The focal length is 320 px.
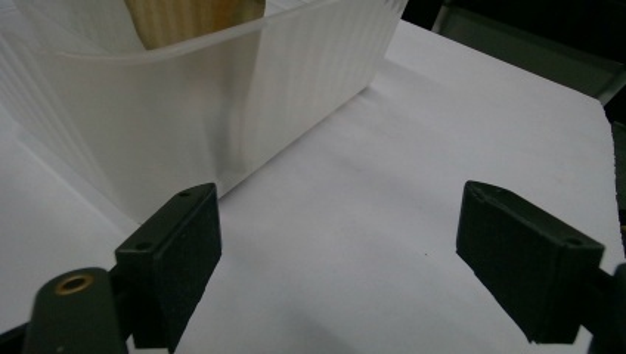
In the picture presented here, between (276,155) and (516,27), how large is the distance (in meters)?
1.677

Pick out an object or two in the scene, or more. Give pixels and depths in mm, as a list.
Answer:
- tray wall [223, 111]: 127 mm

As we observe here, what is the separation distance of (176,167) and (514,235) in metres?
0.115

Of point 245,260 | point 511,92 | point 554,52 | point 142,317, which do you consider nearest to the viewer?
point 142,317

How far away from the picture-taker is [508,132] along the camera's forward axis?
0.267 metres

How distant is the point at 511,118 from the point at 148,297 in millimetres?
313

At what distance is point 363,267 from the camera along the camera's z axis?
6.23 inches

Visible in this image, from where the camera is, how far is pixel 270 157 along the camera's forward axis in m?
0.188

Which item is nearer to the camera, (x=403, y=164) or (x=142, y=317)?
(x=142, y=317)

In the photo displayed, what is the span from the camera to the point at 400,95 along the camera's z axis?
275 mm

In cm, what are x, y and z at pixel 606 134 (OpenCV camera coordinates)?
(26.5, -3.9, 28.7)

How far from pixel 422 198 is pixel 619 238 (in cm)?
12.7

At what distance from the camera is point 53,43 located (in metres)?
0.159

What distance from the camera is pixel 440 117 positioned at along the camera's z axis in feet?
0.864

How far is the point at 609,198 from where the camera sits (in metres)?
0.224

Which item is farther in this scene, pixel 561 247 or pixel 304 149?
pixel 304 149

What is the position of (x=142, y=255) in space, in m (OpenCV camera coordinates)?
(-0.032, 0.015, 0.061)

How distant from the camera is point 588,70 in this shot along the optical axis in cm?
130.0
